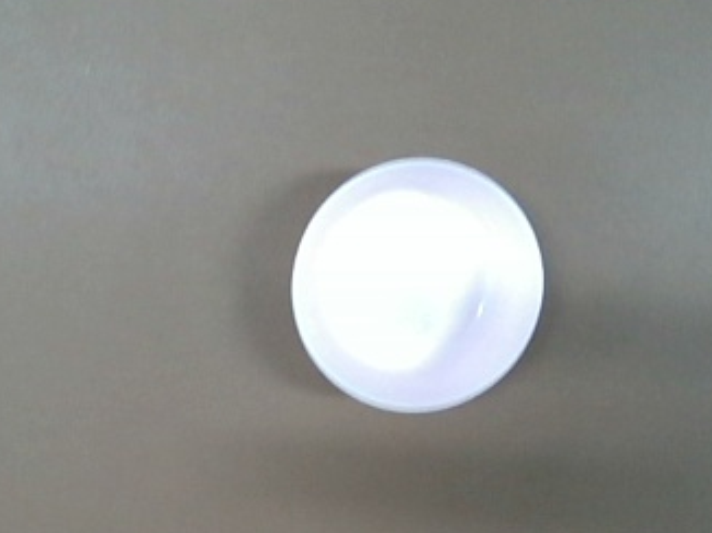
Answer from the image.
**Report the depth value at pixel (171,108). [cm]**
About 44.0 cm.

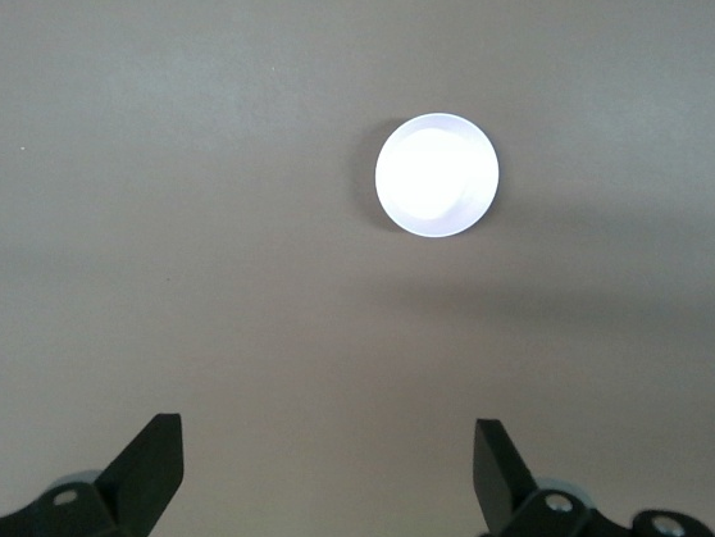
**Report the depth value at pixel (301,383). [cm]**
About 58.8 cm.

